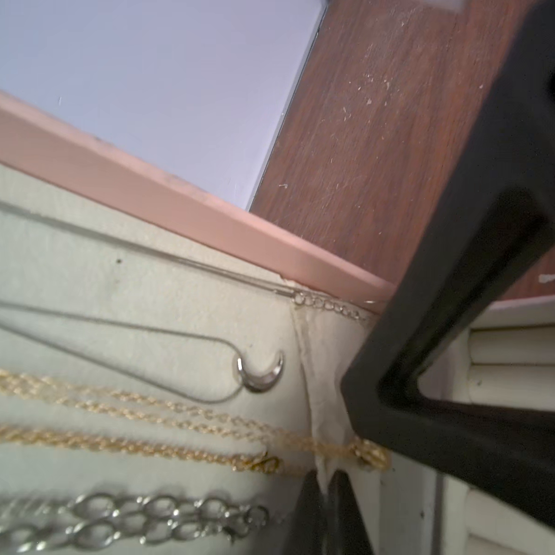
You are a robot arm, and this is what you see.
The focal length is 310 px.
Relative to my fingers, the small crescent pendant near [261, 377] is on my left.
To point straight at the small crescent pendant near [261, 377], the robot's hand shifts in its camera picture up.
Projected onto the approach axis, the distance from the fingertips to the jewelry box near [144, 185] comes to 0.018 meters.
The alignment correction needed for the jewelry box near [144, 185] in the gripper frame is 0.044 meters left and 0.077 meters up.
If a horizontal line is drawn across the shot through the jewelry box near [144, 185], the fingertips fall below it.
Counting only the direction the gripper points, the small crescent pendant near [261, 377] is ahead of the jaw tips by 0.013 meters.
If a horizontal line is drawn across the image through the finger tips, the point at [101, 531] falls below it.
